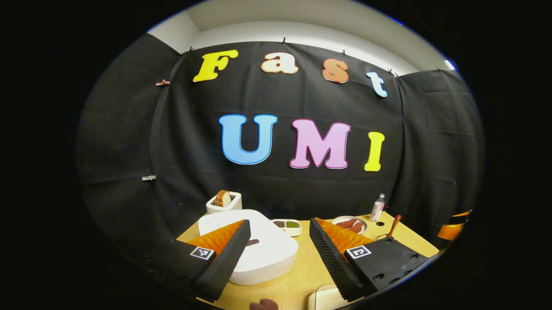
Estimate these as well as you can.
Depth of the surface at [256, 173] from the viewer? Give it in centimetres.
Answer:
I'd say 75.6 centimetres.
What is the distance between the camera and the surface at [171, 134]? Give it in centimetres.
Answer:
It's roughly 67.0 centimetres from the lens.
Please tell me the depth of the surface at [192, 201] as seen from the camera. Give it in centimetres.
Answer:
About 72.9 centimetres.
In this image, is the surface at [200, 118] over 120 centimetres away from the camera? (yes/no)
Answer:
no
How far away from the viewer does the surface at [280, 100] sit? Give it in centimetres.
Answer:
About 72.0 centimetres.
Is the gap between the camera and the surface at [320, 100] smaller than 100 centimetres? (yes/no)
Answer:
yes
